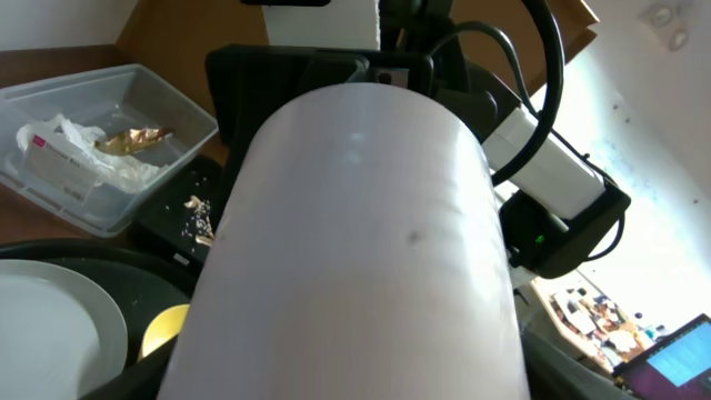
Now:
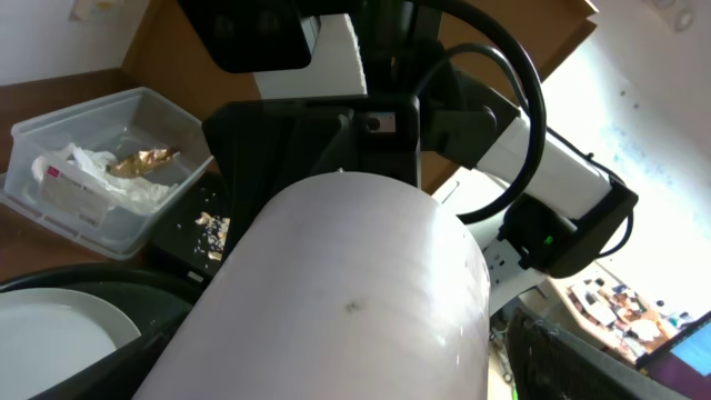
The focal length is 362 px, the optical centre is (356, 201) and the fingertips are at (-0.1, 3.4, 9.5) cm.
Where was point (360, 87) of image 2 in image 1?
[374, 42]
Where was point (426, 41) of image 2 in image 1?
[437, 17]
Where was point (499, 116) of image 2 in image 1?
[500, 104]
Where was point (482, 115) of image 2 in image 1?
[484, 99]
